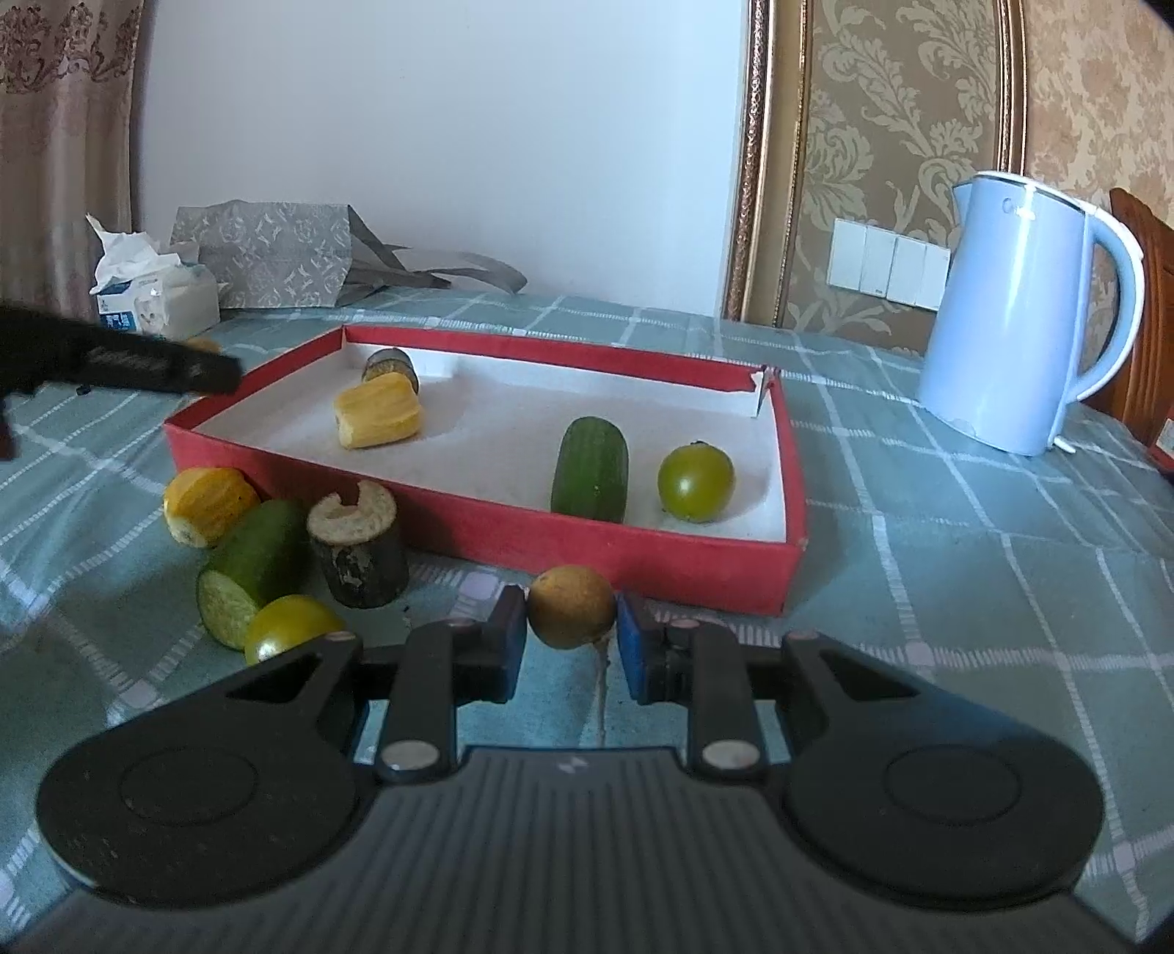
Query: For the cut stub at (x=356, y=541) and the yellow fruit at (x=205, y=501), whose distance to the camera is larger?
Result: The yellow fruit is the farther one.
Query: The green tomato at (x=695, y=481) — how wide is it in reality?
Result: I'd say 0.034 meters.
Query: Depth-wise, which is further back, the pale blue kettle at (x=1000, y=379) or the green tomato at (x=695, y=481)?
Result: The pale blue kettle is the more distant one.
